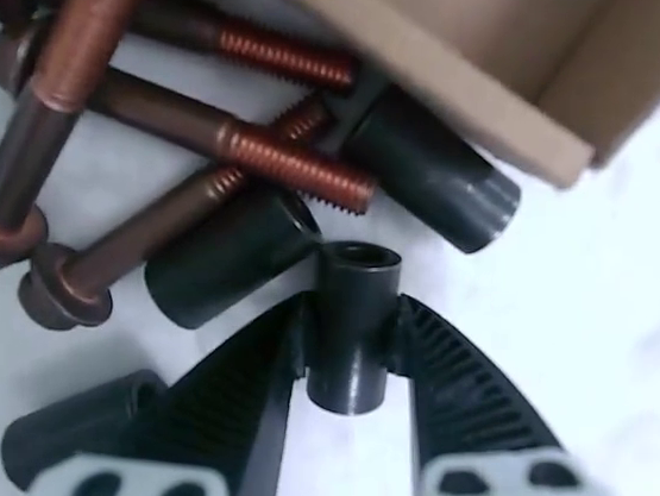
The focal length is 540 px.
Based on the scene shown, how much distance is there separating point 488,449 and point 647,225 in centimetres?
7.4

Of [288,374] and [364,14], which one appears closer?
[364,14]

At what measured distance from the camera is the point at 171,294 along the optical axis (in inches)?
4.47

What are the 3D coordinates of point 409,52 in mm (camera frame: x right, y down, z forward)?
(11, -28, 76)

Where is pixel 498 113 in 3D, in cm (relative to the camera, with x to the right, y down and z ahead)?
(2.5, -2.0, 7.8)

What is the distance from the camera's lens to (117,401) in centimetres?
12.1

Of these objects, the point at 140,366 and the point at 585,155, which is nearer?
the point at 585,155

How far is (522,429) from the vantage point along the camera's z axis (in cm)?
8.6

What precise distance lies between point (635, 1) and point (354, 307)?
0.078 meters

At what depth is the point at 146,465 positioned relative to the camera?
3.08 inches

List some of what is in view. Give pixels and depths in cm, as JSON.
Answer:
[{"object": "box wall", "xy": [444, 56], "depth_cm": 7.6}, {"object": "black sleeve", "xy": [351, 343], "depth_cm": 11.6}]

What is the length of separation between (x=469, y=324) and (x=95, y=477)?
0.087 m

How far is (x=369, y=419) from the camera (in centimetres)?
13.9

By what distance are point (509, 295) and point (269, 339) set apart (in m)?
0.059

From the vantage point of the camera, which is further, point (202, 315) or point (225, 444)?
point (202, 315)

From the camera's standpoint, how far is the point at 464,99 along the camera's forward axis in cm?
7.7

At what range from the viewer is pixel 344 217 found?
0.406 ft

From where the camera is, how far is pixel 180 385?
0.096 m
